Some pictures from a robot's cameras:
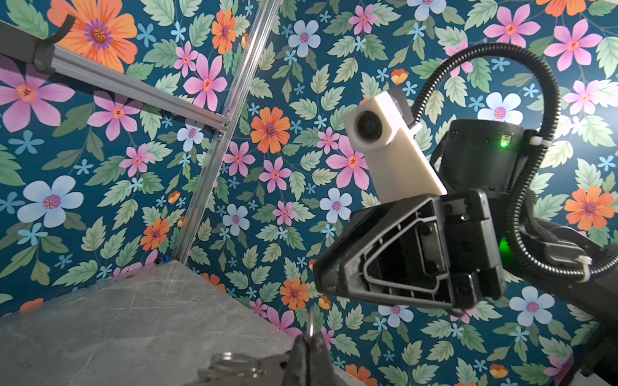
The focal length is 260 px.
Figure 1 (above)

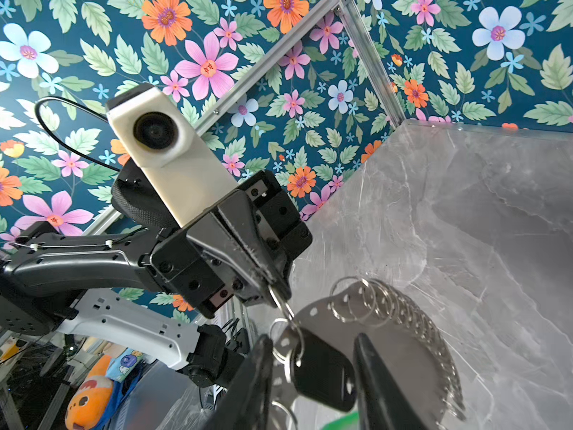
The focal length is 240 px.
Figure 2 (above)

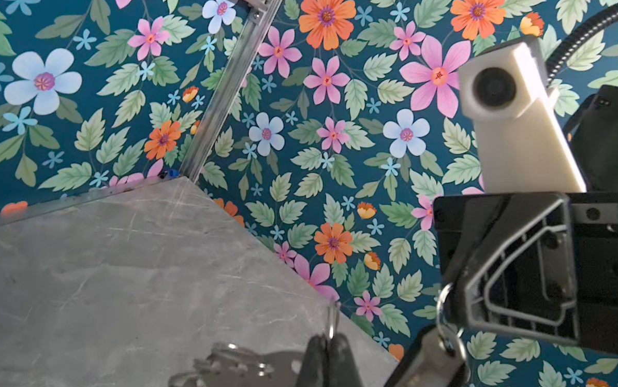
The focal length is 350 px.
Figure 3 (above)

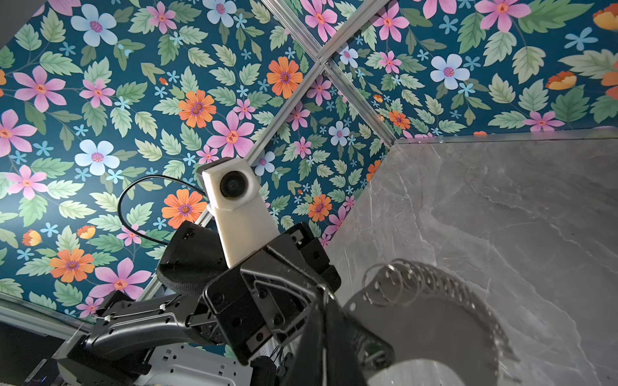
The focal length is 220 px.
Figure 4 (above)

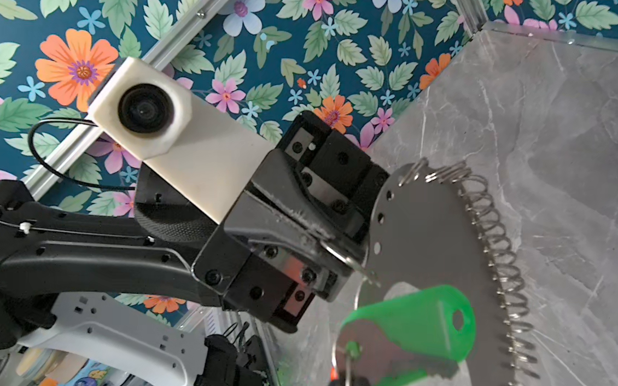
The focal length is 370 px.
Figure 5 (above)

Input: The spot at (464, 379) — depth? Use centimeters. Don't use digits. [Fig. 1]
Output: sixty-two centimetres
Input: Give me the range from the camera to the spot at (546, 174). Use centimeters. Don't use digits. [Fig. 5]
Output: forty-eight centimetres
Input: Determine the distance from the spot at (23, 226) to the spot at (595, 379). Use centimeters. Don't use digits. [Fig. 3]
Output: ninety-five centimetres
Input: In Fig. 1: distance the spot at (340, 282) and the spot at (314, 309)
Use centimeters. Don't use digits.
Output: sixty-five centimetres
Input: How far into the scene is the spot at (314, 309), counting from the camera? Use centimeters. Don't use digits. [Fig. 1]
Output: seventy-one centimetres
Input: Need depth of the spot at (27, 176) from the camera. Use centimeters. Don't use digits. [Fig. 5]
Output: sixty-seven centimetres
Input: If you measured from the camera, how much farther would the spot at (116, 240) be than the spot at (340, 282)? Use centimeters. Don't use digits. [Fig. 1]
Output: forty-five centimetres
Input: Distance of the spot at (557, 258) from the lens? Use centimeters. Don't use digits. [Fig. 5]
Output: forty-one centimetres
